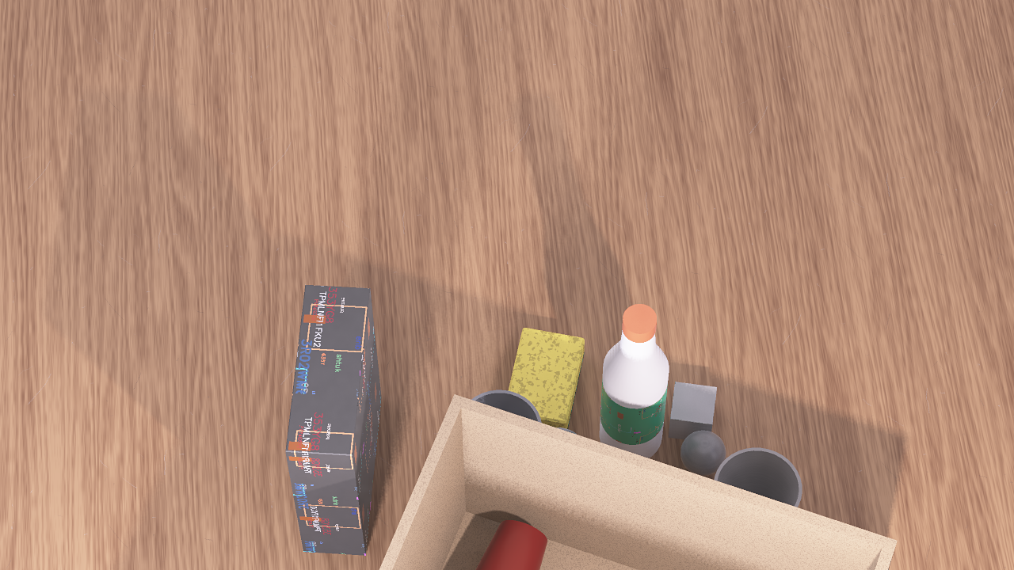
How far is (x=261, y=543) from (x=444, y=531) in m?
0.186

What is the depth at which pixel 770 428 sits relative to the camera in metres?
2.544

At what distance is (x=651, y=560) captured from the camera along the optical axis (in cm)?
244.2

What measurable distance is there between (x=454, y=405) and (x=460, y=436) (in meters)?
0.050

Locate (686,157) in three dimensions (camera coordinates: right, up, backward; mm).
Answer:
(181, 129, -2694)

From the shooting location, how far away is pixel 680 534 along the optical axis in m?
2.371

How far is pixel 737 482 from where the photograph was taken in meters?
2.445

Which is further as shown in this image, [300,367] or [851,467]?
[851,467]

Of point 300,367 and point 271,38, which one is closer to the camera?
point 300,367

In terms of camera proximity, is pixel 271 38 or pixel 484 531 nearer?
pixel 484 531

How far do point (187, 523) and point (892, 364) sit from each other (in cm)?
69.3

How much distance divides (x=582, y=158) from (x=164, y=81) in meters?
0.440

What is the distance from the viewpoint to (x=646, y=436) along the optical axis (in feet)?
8.146

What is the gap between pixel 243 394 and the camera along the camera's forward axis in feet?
8.416

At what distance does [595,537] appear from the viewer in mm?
2442

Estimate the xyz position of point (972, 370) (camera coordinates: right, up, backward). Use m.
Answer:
(0.449, -0.083, -2.573)

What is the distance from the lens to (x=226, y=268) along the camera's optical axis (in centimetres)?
263.4
